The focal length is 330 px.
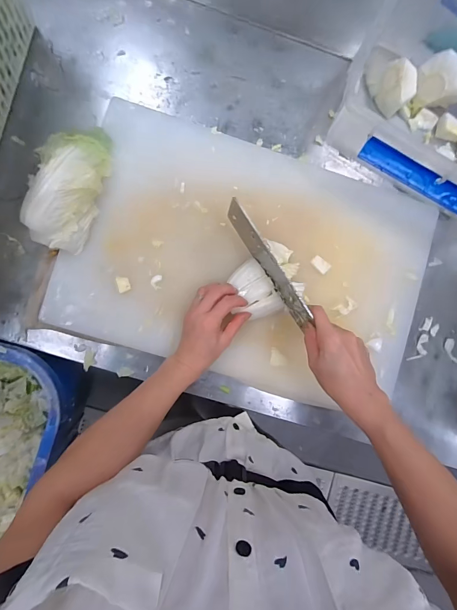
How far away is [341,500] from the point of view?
53.78 inches

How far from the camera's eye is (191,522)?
239 mm

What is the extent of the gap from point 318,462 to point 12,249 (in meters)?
1.28

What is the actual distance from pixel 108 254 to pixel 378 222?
1.364 ft

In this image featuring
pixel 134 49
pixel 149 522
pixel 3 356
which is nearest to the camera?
pixel 149 522

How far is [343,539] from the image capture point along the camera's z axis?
24.3 centimetres

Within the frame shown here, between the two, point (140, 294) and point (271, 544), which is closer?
point (271, 544)

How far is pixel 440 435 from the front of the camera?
21.61 inches

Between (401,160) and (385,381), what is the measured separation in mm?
328

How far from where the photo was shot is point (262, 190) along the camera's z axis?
0.51 meters

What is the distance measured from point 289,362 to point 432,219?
0.34 metres

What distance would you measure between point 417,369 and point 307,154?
395mm

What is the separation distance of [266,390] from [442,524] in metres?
0.25

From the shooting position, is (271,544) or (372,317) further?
(372,317)

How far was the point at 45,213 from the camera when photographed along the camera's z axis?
44.0cm

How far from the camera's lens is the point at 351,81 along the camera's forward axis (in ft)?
1.51

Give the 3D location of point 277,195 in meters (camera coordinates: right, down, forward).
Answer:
(0.077, -0.171, 0.513)

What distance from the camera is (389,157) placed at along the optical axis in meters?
0.47

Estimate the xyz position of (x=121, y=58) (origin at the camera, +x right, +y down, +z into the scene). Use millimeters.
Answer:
(-169, -389, 520)

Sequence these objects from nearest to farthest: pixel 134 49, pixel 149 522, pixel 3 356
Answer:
pixel 149 522
pixel 3 356
pixel 134 49

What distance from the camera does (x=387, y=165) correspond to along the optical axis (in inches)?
18.51

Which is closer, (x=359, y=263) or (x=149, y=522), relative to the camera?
(x=149, y=522)

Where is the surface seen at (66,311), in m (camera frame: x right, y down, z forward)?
(-0.237, 0.010, 0.480)
